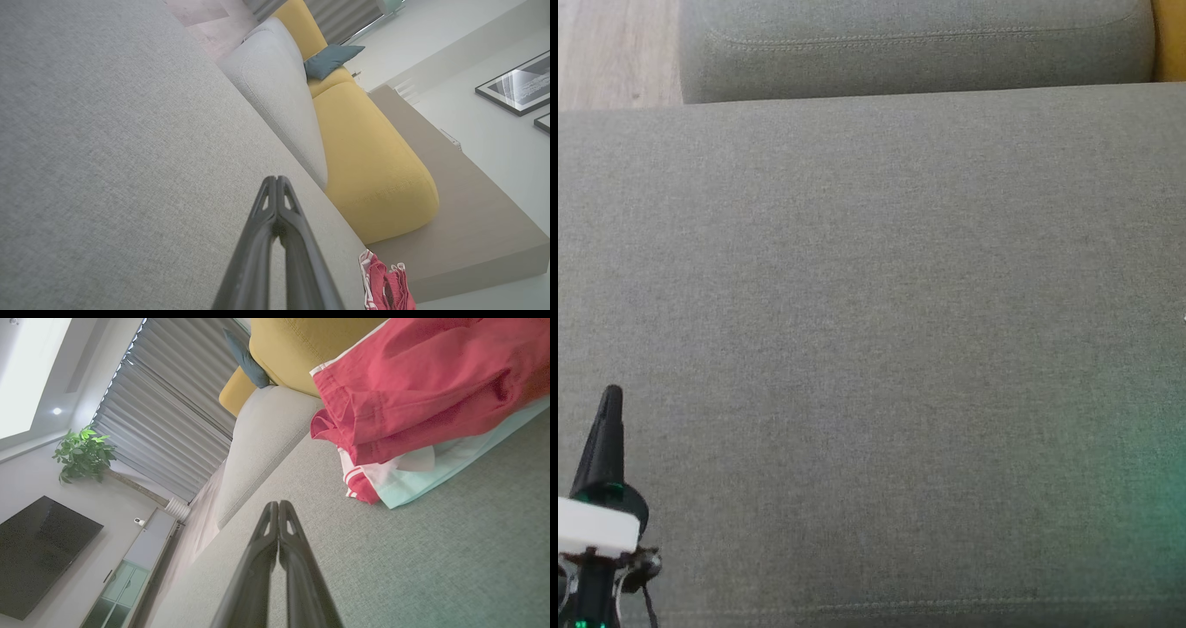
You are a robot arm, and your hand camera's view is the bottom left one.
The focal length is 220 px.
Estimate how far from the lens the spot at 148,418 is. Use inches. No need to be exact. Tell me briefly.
The spot at 148,418 appears at a camera distance of 141in.
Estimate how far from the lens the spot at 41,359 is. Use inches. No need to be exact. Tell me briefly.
The spot at 41,359 appears at a camera distance of 89in.
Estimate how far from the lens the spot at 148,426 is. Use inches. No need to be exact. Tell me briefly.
The spot at 148,426 appears at a camera distance of 143in.
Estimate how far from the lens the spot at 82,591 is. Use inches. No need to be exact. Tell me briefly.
The spot at 82,591 appears at a camera distance of 77in.
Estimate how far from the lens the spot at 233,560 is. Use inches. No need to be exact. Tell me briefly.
The spot at 233,560 appears at a camera distance of 13in.
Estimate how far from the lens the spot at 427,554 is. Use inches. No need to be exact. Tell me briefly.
The spot at 427,554 appears at a camera distance of 5in.
